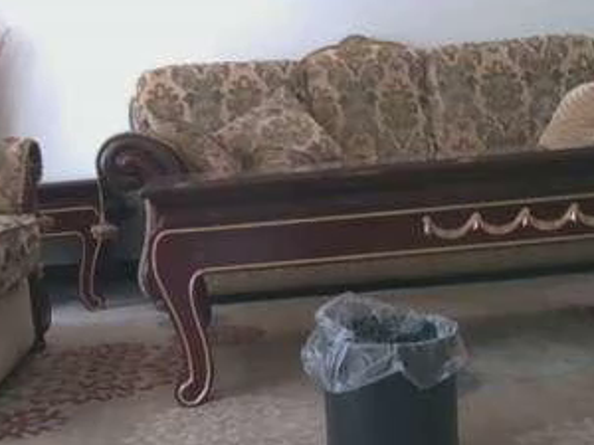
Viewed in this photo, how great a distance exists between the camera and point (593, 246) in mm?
3078

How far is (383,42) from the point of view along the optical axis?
3713mm

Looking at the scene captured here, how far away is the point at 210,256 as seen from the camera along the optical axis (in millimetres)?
1747

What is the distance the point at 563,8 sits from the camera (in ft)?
13.046

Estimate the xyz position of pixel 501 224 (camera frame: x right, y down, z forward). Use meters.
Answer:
(0.451, 0.009, 1.829)

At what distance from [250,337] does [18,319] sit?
0.712 meters

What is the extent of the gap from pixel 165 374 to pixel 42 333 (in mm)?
564

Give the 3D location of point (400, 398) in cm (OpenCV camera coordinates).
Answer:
(15.7, 27.0, 120.3)

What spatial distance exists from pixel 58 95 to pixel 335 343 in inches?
112.34

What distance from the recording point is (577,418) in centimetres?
157.9

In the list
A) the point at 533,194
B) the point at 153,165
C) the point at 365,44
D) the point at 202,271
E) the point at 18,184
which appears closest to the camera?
the point at 202,271

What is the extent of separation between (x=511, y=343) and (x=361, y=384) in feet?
3.608

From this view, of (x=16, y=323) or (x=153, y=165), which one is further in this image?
(x=153, y=165)

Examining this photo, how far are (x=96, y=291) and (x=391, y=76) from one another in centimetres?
160.7

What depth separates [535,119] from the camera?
3.611 m

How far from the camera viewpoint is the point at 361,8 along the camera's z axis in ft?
12.647

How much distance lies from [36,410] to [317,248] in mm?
771

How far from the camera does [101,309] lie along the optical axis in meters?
2.988

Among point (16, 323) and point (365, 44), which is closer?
point (16, 323)

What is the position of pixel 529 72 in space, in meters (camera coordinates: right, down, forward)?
(0.993, -0.641, 3.629)

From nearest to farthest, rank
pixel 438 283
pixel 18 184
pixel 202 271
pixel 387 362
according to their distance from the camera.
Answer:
pixel 387 362, pixel 202 271, pixel 18 184, pixel 438 283

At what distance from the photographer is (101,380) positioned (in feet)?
6.588

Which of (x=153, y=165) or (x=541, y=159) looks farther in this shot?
(x=153, y=165)
